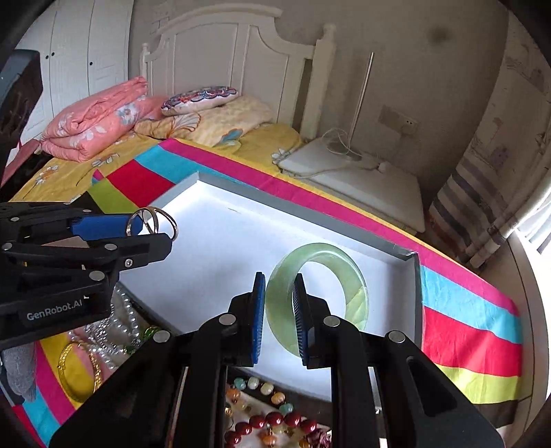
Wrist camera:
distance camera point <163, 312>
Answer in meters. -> 0.153
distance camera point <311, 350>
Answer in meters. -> 0.067
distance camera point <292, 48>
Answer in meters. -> 0.690
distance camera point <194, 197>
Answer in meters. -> 0.251
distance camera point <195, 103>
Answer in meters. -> 0.715
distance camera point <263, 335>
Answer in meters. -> 0.155
